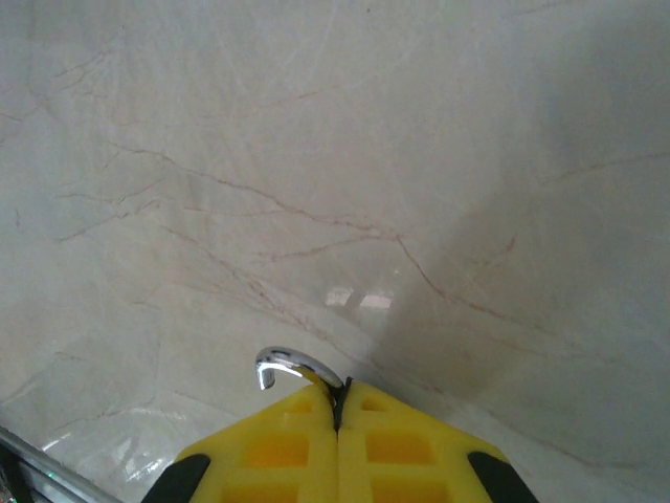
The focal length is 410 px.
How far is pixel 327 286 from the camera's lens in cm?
10.7

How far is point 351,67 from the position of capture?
8.6cm

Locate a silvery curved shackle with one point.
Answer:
(296,368)

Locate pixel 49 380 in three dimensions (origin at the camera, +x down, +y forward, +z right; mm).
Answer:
(74, 236, -163)

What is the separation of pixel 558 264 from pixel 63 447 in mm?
308

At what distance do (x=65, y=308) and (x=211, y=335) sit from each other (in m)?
0.103

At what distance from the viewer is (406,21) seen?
77 mm

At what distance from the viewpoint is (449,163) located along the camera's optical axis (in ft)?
0.268

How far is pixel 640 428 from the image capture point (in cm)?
7.8

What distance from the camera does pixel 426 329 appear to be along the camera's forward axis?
0.315 ft

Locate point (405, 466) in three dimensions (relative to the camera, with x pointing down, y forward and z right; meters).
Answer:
(0.031, 0.060, 0.011)

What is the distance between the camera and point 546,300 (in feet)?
0.262

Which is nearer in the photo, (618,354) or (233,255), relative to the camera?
(618,354)

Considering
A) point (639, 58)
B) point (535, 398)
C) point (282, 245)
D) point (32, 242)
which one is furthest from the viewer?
point (32, 242)

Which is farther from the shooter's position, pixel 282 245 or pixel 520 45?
pixel 282 245

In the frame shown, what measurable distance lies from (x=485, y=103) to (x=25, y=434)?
369 mm

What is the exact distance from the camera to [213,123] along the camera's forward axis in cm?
11.0

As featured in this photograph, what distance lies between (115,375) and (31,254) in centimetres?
7.2
